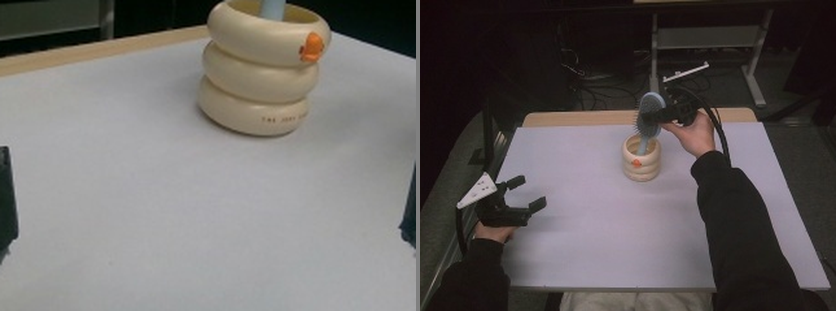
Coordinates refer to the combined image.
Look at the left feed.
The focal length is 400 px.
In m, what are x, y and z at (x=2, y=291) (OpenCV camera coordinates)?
(-0.100, 0.067, 0.189)

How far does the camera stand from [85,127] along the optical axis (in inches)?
12.75

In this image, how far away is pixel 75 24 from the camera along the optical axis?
6.052 ft

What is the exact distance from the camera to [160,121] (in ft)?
1.16

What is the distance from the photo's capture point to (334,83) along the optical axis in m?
0.50

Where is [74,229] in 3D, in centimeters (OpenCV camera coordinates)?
(-7.9, 4.4, 23.1)

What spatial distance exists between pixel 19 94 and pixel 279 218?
0.835ft

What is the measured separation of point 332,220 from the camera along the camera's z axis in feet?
0.92

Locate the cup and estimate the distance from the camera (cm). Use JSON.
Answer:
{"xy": [262, 70], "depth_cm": 31.6}

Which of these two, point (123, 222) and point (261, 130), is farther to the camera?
point (261, 130)

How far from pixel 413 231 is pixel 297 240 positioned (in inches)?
6.78

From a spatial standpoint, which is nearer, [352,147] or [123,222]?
[123,222]

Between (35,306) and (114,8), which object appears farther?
(114,8)

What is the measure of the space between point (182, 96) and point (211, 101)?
0.07 m

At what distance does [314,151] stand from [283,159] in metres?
0.04

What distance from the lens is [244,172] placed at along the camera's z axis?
309 mm

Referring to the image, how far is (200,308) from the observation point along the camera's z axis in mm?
204

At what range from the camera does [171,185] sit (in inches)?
11.06
